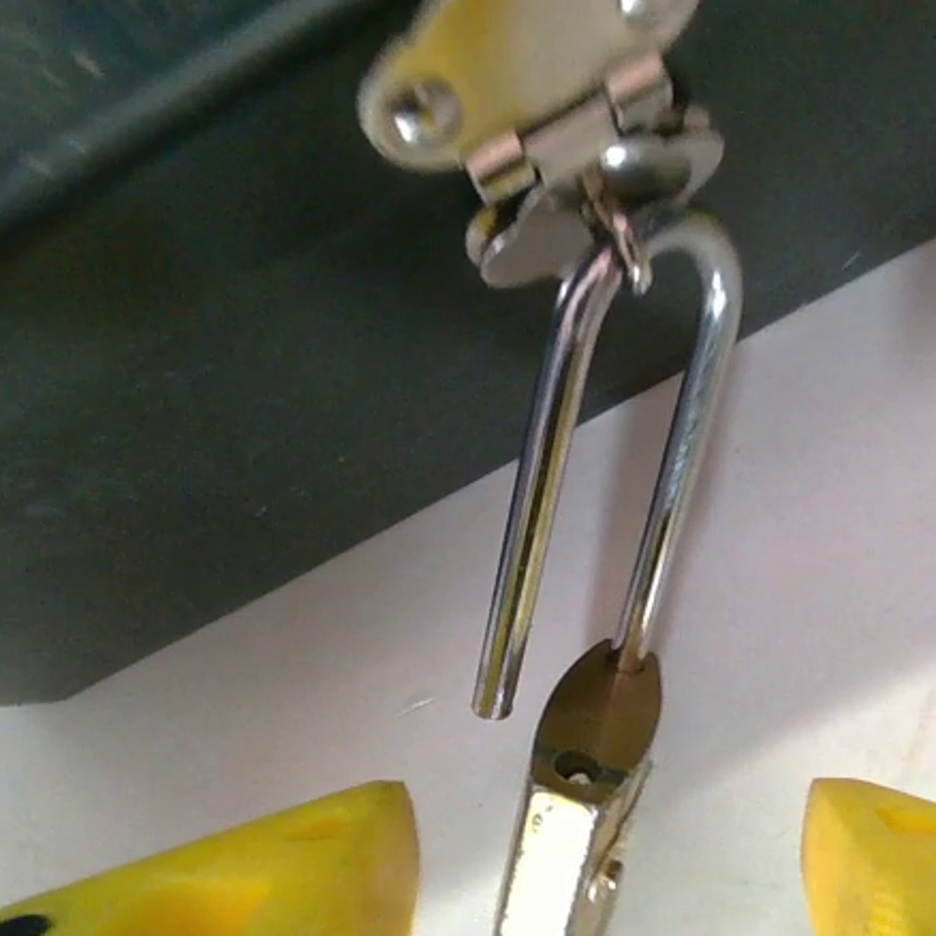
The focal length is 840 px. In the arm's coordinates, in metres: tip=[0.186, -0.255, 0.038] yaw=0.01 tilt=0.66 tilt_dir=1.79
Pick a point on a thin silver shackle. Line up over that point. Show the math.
Thin silver shackle: at (667, 513)
Where the gripper would land: (616, 816)
Error right in the picture ≈ 0.007 m
Error up in the picture ≈ 0.037 m
Picture right, in the arm's axes = (cos(yaw), sin(yaw)) = (cos(0.01), sin(0.01)) = (1.000, 0.010)
Picture up, in the arm's axes = (-sin(yaw), cos(yaw)) = (-0.010, 1.000)
Move = error right × picture right + error up × picture up = 0.007 × (1.000, 0.010) + 0.037 × (-0.010, 1.000) = (0.007, 0.037) m
Goal = tip + move = (0.186, -0.255) + (0.007, 0.037) = (0.193, -0.218) m
Distance to move = √(0.007² + 0.037²) = 0.038 m
Lined up already (within 0.02 m)? 0.038 ≥ 0.02, so no
